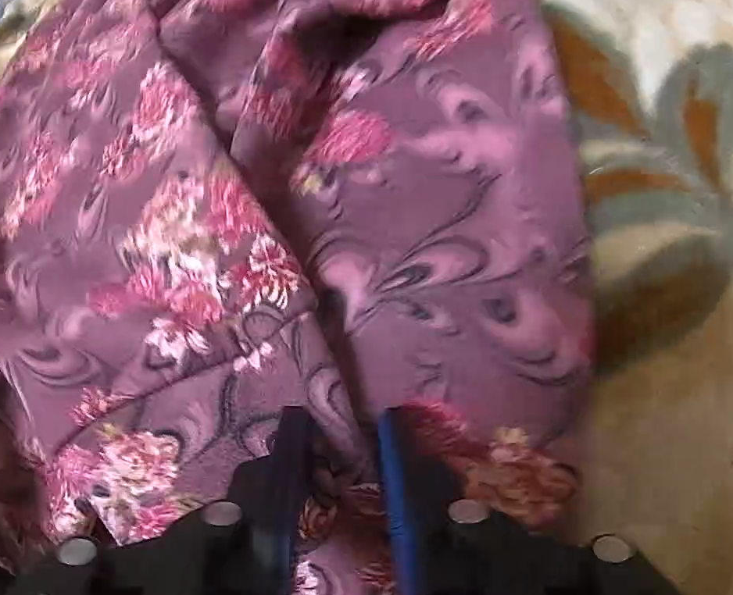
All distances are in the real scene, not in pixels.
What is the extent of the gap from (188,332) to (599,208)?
0.12 m

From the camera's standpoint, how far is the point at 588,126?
0.13 m

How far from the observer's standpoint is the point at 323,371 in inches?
4.60

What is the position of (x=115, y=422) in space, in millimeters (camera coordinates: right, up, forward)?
(-75, -38, 127)

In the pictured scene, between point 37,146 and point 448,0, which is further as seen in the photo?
point 37,146

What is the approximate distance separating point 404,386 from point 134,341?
0.08 metres

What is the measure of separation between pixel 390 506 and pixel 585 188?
10.0 cm

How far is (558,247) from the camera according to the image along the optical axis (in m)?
0.12

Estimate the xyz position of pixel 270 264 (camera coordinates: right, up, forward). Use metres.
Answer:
(-0.025, 0.009, 0.124)

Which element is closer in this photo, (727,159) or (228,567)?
(228,567)

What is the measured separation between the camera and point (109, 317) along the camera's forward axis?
137mm

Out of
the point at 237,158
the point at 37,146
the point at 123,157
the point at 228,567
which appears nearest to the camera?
the point at 228,567

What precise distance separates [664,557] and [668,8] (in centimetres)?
19.7

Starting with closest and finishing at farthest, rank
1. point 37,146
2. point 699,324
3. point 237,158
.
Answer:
point 699,324 < point 237,158 < point 37,146

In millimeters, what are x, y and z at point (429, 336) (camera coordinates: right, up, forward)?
(16, -10, 124)

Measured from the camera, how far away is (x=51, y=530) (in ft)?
0.44

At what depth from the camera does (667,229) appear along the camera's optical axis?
0.380 feet

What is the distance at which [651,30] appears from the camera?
139 millimetres

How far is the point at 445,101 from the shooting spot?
0.14m

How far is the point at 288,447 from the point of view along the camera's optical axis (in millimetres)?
101

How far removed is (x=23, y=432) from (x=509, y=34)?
0.22 metres

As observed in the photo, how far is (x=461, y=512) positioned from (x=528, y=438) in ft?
0.12

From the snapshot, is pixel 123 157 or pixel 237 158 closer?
pixel 237 158
